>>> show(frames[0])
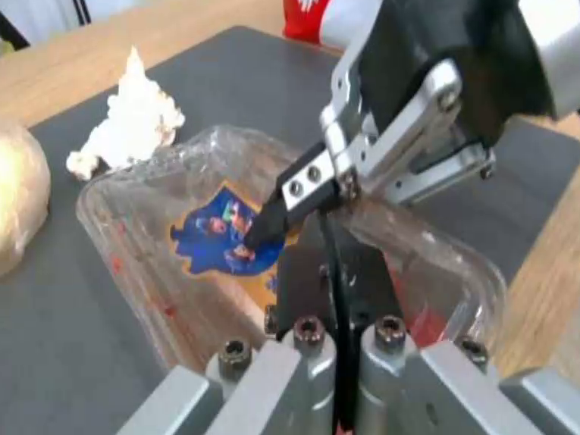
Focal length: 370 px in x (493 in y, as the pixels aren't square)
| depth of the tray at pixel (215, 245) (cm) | 21 |
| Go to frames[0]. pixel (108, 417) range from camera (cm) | 16 |
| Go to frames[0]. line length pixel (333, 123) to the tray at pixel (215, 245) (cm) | 9 |
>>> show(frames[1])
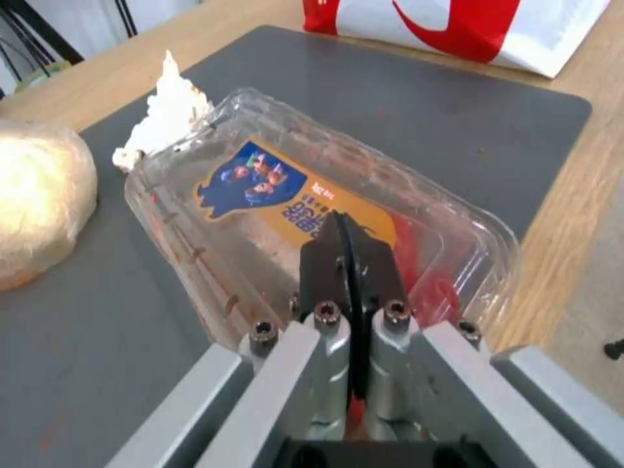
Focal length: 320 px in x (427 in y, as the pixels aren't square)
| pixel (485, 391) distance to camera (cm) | 7 |
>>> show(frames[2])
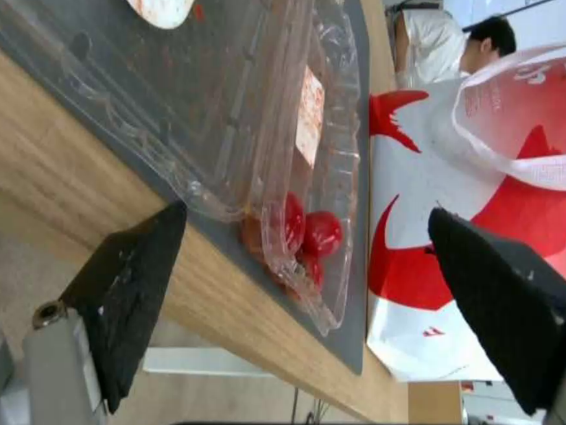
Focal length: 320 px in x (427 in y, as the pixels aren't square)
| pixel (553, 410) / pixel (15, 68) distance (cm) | 15 |
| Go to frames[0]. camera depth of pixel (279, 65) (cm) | 39 |
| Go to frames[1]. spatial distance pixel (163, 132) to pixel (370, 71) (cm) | 20 |
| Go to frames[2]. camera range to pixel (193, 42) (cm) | 14 |
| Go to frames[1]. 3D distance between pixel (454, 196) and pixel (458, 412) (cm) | 14 |
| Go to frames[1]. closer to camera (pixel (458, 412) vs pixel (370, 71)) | pixel (458, 412) |
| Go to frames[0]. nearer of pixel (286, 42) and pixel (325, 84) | pixel (325, 84) |
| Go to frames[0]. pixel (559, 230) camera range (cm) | 21 |
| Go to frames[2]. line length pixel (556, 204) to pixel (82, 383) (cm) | 37 |
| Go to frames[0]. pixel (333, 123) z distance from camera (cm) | 15 |
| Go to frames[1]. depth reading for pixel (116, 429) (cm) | 14 |
